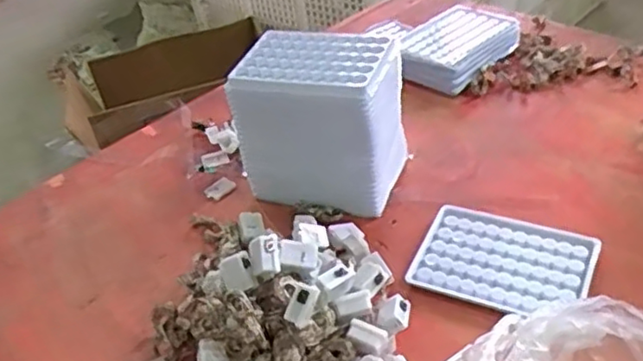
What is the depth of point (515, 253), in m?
0.504
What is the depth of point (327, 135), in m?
0.541
